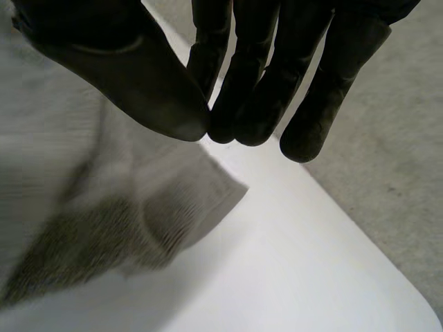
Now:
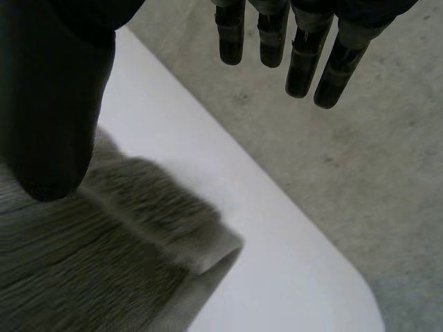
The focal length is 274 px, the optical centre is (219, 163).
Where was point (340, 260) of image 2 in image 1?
[403, 282]
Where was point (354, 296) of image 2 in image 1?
[416, 316]
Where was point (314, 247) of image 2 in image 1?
[377, 267]
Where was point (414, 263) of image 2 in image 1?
out of view
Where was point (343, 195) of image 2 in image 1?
[406, 222]
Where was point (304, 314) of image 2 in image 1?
[368, 318]
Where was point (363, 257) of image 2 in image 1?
[427, 282]
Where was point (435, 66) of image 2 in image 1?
out of view
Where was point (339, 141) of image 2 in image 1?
[402, 173]
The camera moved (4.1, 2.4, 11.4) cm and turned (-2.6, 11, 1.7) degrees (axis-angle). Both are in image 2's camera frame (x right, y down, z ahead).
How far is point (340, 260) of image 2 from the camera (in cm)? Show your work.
Match in image 1: (403, 282)
Lens distortion: small
With the camera's turn undone = (403, 282) rotated by (2.6, -11, -1.7) degrees = (335, 252)
Shift in y = 252 − 260 = -8 px, too small to triangulate
Estimated depth ≈ 51.2 cm
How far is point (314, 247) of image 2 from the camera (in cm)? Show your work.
Match in image 1: (377, 267)
Lens distortion: small
With the camera's turn undone = (377, 267) rotated by (2.6, -11, -1.7) degrees = (314, 241)
Shift in y = 241 − 247 = -6 px, too small to triangulate
Estimated depth ≈ 46.2 cm
